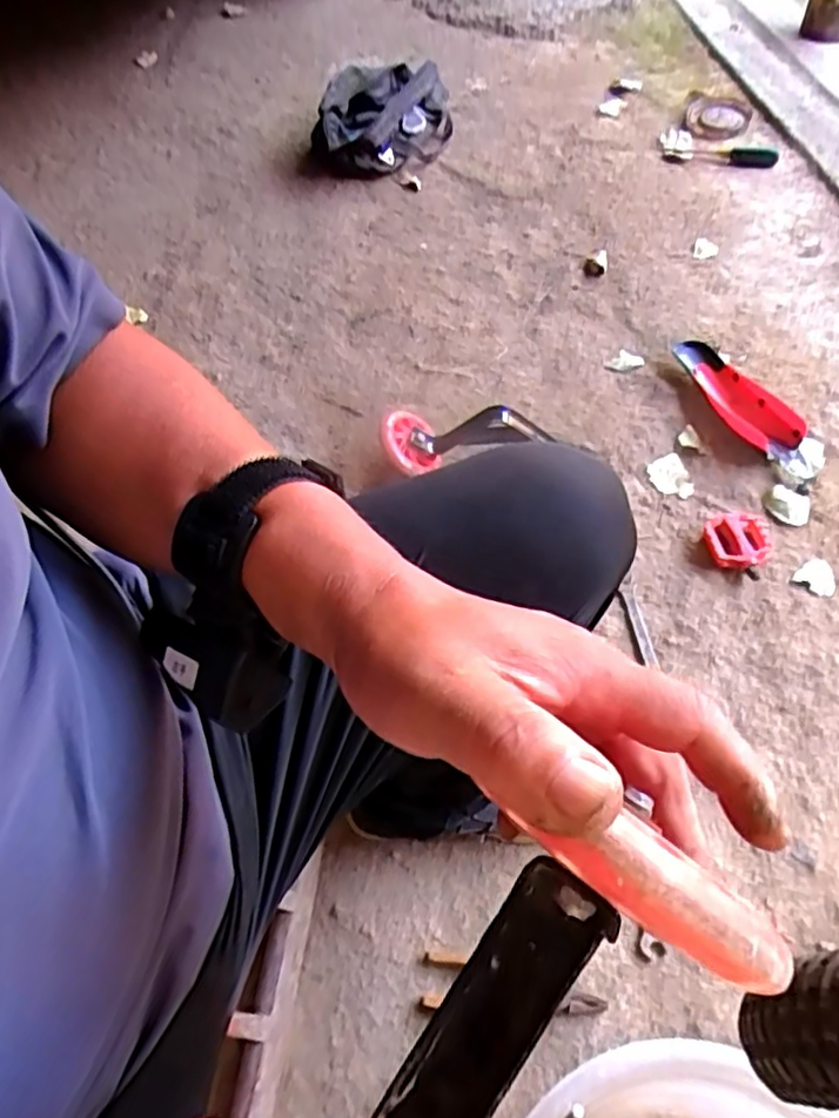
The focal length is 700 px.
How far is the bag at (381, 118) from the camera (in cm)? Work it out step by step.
Edge pixels: (312, 129), (453, 128)
Physical span ≈ 30.8 cm
Apparent span = √((453 − 312)² + (129 − 128)²) = 141 px
Depth = focal length × physical span ÷ apparent span = 700 × 30.8 ÷ 141 = 152.9 cm
